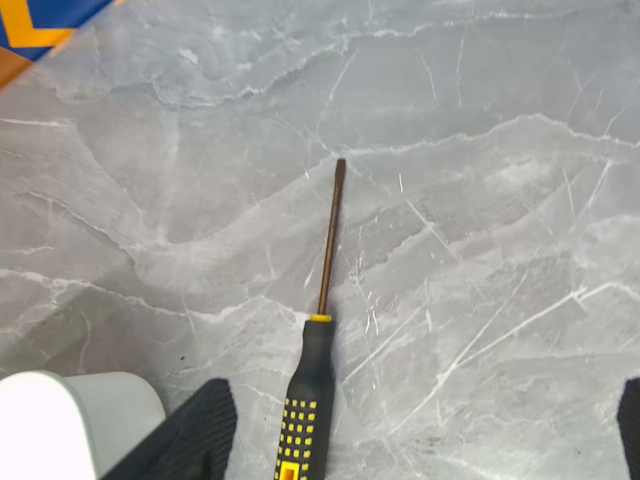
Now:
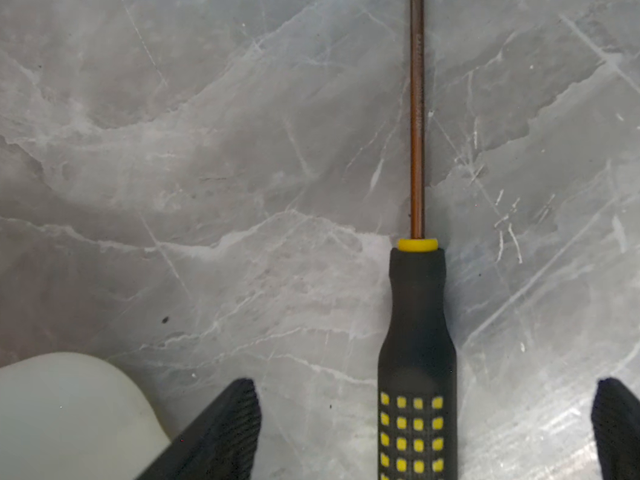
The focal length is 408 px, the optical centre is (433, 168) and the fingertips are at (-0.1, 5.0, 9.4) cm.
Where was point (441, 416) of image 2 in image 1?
[314, 413]
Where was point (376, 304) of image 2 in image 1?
[298, 354]
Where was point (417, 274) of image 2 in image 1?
[317, 333]
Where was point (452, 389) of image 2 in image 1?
[327, 403]
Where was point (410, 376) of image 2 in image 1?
[301, 388]
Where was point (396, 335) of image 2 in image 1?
[299, 366]
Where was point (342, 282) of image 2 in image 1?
[282, 340]
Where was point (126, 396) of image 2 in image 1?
[152, 402]
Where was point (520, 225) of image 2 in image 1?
[379, 312]
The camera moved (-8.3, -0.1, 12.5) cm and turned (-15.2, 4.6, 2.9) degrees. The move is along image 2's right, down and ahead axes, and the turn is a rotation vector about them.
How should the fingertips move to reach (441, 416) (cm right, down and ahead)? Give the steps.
Same point in image 1: (314, 413)
Lens distortion: small
With the camera's turn undone = (314, 413) rotated by (15.2, -4.6, -2.9) degrees = (302, 293)
Parallax in x = 302 − 441 = -139 px
Pixels from centre = 302 − 433 = -131 px
Depth = (focal length × move right − pixels from centre × move ahead) ÷ parallax = (408 × (-8.3) − (-131) × 12.5) ÷ (-139) = (-3386.4 − (-1637.5)) ÷ (-139) = -1748.9 ÷ (-139) = 12.6 cm
Right of the camera ≈ 0.2 cm
Down from the camera ≈ 7.2 cm
Offset = (right, down, depth) − fingertips = (0.2, 7.2, 12.6) − (-0.1, 5.0, 9.4) = (0.3, 2.2, 3.2) cm
Between the fingers? no
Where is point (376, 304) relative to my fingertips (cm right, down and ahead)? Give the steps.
Same point in image 1: (298, 354)
Lens distortion: small
With the camera's turn undone = (298, 354) rotated by (15.2, -4.6, -2.9) degrees = (280, 245)
Parallax in x = 280 − 376 = -96 px
Pixels from centre = 280 − 433 = -153 px
Depth = (focal length × move right − pixels from centre × move ahead) ÷ parallax = (408 × (-8.3) − (-153) × 12.5) ÷ (-96) = (-3386.4 − (-1912.5)) ÷ (-96) = -1473.9 ÷ (-96) = 15.4 cm
Right of the camera ≈ -2.2 cm
Down from the camera ≈ 4.8 cm
Offset = (right, down, depth) − fingertips = (-2.2, 4.8, 15.4) − (-0.1, 5.0, 9.4) = (-2.1, -0.2, 6.0) cm
Between the fingers? no
